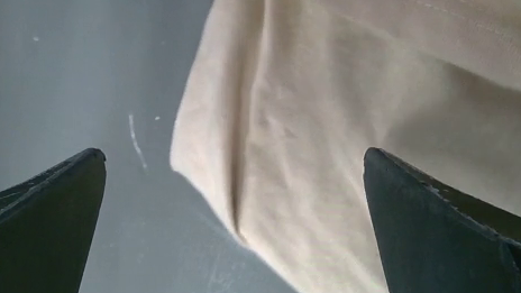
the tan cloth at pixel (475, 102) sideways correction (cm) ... right by 8
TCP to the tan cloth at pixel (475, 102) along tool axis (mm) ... 12
